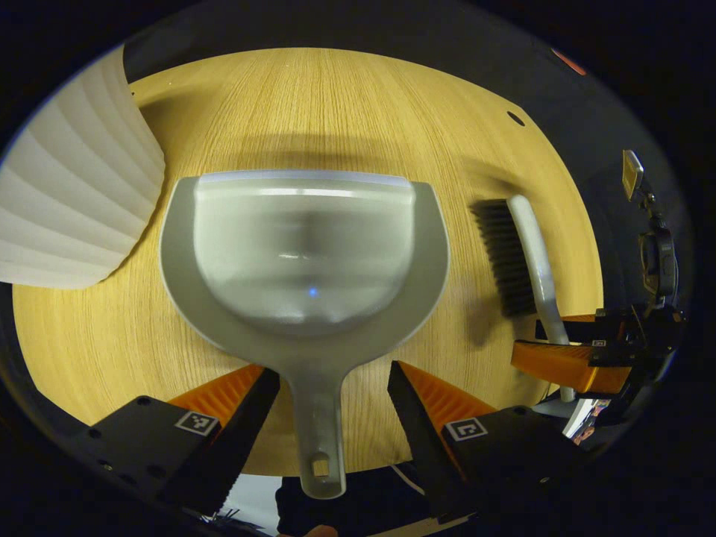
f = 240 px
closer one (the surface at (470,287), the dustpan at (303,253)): dustpan at (303,253)
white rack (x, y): no white rack visible
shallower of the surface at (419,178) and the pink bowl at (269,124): not in this picture
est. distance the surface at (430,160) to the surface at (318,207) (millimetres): 162
